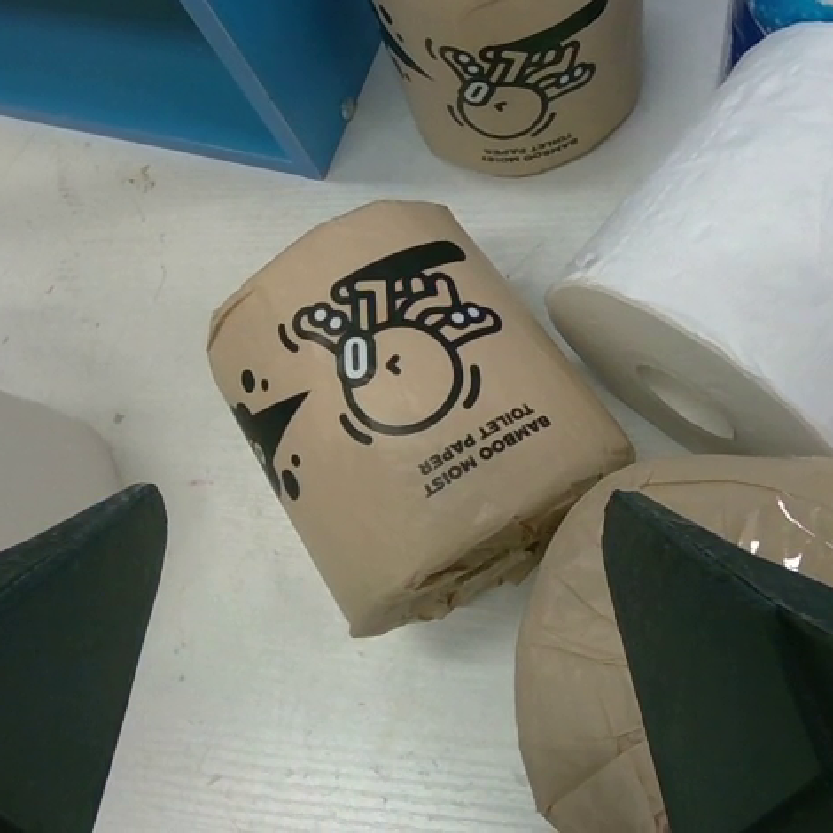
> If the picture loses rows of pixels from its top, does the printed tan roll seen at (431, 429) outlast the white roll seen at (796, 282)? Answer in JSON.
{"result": "yes"}
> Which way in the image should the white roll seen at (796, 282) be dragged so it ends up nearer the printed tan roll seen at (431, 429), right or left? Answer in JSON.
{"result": "left"}
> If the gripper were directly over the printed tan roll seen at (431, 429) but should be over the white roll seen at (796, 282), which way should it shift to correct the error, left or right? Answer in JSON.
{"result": "right"}
